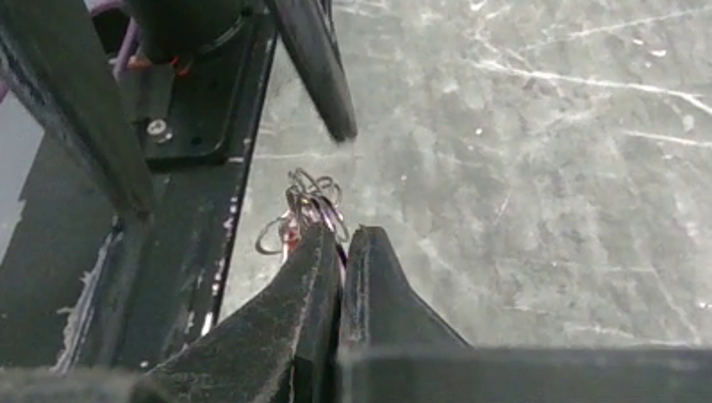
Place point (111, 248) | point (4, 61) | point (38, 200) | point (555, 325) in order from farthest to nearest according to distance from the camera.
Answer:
point (38, 200), point (111, 248), point (555, 325), point (4, 61)

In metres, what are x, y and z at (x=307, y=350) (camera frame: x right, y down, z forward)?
(-0.005, 0.016, 0.086)

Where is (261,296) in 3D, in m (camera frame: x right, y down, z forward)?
(-0.013, 0.013, 0.107)

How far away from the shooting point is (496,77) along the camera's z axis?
401 millimetres

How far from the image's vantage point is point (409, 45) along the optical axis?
430mm

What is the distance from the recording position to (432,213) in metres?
0.361

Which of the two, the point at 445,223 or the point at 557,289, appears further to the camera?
the point at 445,223

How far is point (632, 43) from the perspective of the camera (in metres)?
0.395

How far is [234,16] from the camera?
0.442 metres

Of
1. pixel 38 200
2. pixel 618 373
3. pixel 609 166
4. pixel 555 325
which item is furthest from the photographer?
pixel 38 200

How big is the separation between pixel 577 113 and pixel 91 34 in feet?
0.875

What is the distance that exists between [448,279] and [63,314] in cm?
17.8

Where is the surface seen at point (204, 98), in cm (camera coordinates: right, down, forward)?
(-8.3, -5.7, 42.6)

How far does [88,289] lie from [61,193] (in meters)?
0.068

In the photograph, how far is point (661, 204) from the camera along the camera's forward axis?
33.6 centimetres

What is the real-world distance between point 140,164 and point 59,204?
270 millimetres

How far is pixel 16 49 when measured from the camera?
0.443 feet

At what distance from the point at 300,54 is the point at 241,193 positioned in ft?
0.844

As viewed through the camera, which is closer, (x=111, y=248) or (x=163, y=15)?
(x=111, y=248)

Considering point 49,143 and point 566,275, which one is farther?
point 49,143

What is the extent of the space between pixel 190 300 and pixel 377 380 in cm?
33.6

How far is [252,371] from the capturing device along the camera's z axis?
80 millimetres

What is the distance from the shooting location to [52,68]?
140mm
